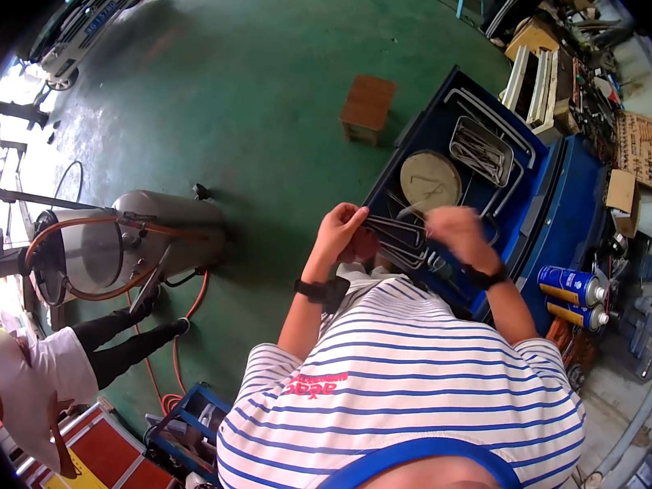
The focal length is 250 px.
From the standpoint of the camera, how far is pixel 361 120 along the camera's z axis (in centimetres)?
101.9

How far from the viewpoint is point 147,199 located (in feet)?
2.529

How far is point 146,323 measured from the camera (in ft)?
4.589

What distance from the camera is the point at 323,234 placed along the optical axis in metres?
0.439

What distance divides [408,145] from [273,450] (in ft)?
1.998

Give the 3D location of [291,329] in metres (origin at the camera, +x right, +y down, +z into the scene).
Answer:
(-0.061, 0.145, 0.413)

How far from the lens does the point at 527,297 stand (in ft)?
1.365

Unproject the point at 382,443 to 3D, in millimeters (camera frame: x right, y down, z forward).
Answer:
(39, 140, 132)

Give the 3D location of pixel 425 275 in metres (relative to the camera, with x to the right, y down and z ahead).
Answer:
(0.254, 0.076, 0.601)

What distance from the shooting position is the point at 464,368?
18.5 centimetres

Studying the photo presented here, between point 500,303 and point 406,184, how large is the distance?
0.376 metres

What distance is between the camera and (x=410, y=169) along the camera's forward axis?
1.957 ft

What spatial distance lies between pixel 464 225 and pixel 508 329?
0.206 metres

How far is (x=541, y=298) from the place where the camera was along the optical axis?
1.350 feet

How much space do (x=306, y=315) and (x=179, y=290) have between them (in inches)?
54.10

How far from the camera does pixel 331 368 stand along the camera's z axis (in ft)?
0.695
